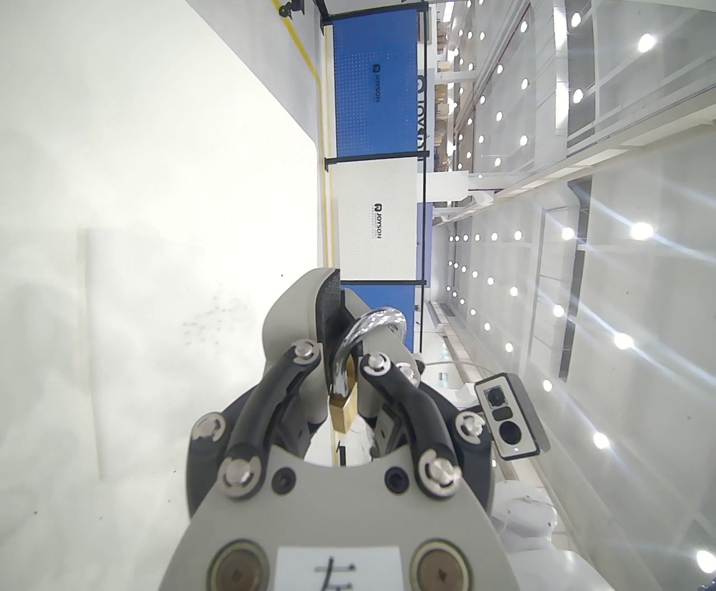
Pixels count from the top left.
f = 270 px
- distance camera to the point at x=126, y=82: 0.20 m
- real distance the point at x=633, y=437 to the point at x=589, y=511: 1.41 m
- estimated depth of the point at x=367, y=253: 3.32 m
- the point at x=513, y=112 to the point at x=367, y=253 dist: 4.88 m
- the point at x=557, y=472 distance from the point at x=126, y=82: 6.08 m
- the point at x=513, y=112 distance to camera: 5.22 m
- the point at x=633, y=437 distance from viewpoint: 3.01 m
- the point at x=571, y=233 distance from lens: 4.18 m
